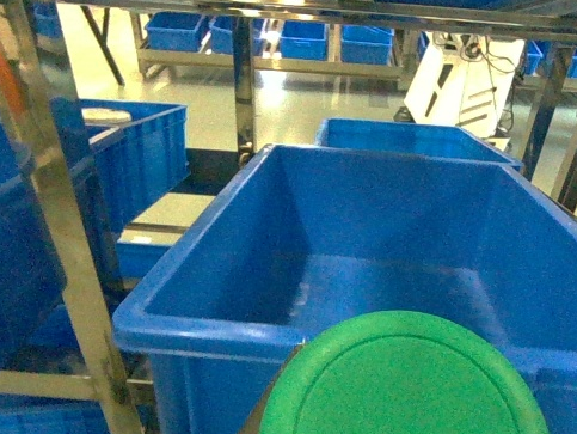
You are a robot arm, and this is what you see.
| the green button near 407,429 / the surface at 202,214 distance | 0.383 metres |
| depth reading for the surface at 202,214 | 0.433 metres |
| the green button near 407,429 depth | 0.063 metres |
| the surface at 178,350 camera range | 0.261 metres |
